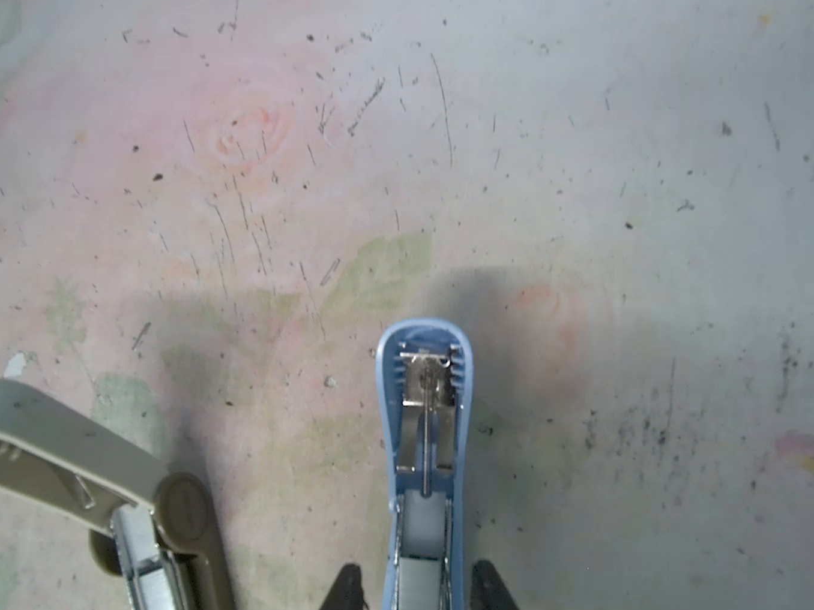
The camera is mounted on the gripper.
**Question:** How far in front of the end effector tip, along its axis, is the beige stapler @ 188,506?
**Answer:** It's 0.044 meters.

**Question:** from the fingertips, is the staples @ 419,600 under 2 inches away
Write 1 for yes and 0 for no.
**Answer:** 1

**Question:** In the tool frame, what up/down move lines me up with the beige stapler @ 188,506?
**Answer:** It's 0.022 meters down.

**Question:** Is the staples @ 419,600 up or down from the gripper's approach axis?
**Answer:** Shift down.

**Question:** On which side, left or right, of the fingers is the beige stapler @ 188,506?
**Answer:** Easy: left.

